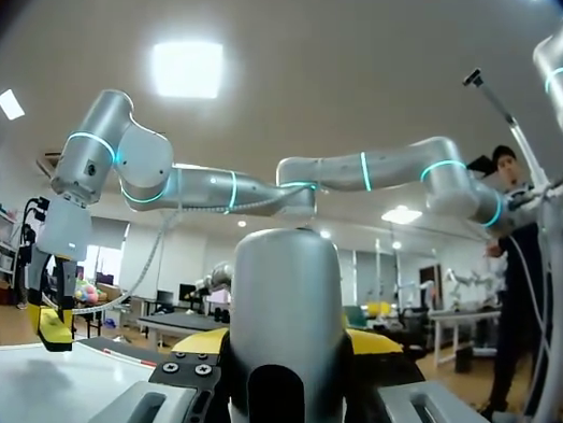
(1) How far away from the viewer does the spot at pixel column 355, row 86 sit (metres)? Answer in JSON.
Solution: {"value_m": 1.76}
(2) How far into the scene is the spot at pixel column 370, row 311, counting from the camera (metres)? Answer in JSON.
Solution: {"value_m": 4.11}
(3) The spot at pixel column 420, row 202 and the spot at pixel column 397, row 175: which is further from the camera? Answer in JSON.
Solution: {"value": "spot at pixel column 420, row 202"}
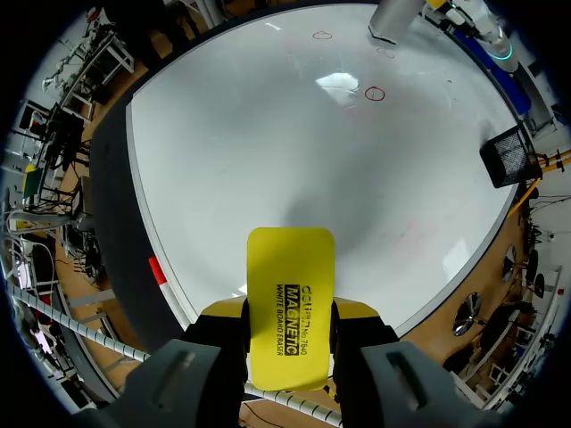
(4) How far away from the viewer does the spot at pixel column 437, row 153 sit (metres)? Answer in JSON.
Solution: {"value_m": 0.18}
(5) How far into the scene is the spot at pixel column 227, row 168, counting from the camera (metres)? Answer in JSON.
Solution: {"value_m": 0.19}
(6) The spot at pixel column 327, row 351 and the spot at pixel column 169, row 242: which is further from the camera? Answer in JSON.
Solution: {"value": "spot at pixel column 169, row 242"}
